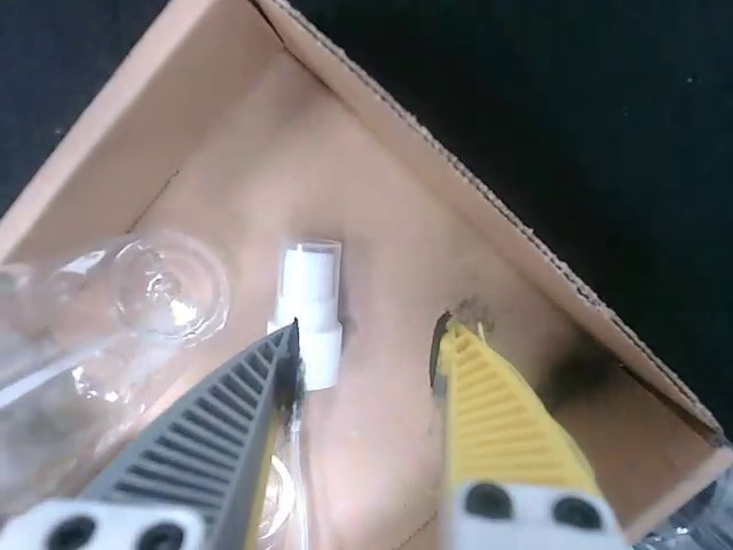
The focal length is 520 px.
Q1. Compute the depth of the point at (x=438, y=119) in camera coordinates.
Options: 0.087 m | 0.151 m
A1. 0.151 m

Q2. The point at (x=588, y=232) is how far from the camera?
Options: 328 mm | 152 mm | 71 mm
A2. 152 mm

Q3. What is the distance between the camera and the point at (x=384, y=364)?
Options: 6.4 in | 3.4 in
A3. 6.4 in

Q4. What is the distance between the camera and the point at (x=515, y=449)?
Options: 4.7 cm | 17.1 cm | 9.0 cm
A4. 9.0 cm

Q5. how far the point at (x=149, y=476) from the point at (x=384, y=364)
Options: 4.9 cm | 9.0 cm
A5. 9.0 cm

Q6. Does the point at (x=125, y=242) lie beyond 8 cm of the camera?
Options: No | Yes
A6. Yes

